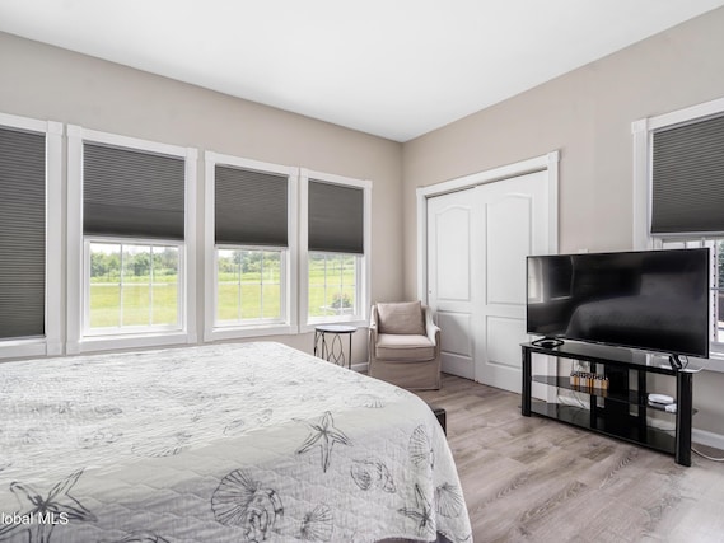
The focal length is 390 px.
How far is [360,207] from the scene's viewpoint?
4.76m

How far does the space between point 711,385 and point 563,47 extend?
8.80ft

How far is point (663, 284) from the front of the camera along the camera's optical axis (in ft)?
8.74

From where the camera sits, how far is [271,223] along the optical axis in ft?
13.3

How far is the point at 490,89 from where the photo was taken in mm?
3761

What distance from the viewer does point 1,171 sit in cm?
273

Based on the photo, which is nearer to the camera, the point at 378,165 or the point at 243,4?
the point at 243,4

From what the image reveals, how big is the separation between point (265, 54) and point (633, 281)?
325 centimetres

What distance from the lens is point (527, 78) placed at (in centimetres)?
357

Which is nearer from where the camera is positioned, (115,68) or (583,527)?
(583,527)

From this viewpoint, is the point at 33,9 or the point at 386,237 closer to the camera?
the point at 33,9

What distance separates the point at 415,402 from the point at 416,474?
0.24m

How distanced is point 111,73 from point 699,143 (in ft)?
14.8

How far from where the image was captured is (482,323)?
4.25 metres

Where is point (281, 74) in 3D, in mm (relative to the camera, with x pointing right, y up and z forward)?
(-715, 1747, 3410)

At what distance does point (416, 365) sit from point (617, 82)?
117 inches

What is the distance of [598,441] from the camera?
279 cm

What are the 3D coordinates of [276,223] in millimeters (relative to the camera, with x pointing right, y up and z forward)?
(-913, 514, 4091)

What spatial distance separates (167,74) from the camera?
133 inches

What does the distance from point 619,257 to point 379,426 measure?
2.50 m

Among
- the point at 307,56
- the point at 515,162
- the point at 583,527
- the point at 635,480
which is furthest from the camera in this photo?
the point at 515,162

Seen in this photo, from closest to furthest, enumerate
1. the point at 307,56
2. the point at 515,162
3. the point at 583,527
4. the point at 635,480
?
the point at 583,527, the point at 635,480, the point at 307,56, the point at 515,162

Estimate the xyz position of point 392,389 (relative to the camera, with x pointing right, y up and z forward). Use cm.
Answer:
(12, -46, 150)
